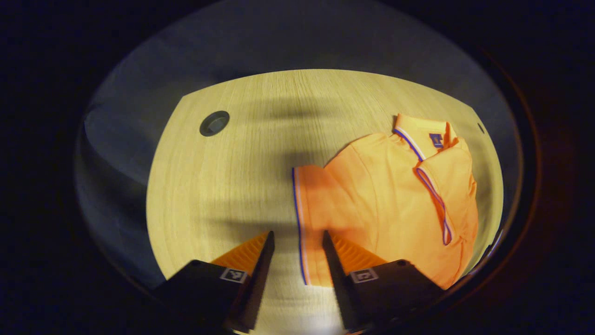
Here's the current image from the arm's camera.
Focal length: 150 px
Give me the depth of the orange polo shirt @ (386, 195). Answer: 14.6 centimeters
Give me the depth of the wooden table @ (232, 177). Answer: 17.5 centimeters
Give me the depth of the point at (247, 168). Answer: 17.6 centimeters
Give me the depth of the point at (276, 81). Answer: 23.2 centimeters
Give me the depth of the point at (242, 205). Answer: 16.1 centimeters
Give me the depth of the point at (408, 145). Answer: 16.0 centimeters
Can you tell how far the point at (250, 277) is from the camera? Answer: 6.1 centimeters
